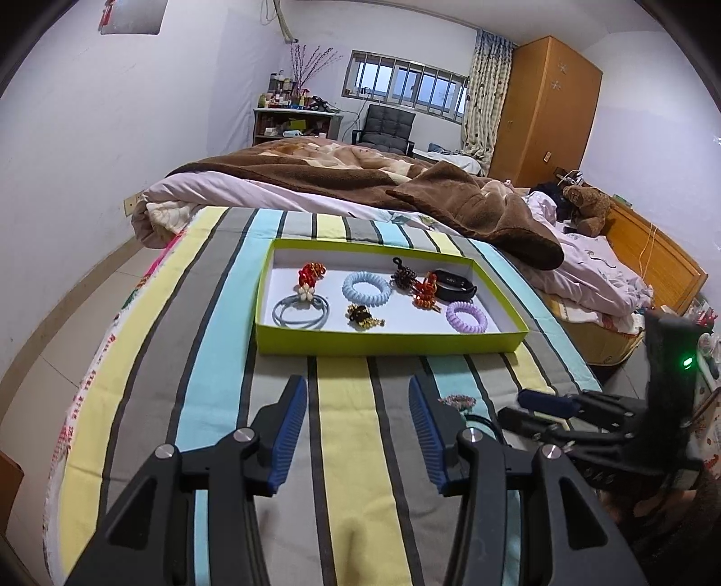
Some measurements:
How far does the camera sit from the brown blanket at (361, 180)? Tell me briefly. Roughly 784 mm.
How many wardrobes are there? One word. One
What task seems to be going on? Hair accessories seem to be being sorted into a shallow box with grippers.
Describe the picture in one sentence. Black gripper jaws face a shallow green-edged box of hair ties and ornaments on a striped cloth, with a bed, a wardrobe and a window behind.
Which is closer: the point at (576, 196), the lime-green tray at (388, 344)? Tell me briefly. The lime-green tray at (388, 344) sits closer.
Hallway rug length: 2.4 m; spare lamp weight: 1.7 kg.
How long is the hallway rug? The hallway rug is 2.4 m long.
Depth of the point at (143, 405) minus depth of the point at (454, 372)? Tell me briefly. Just about -93 mm.
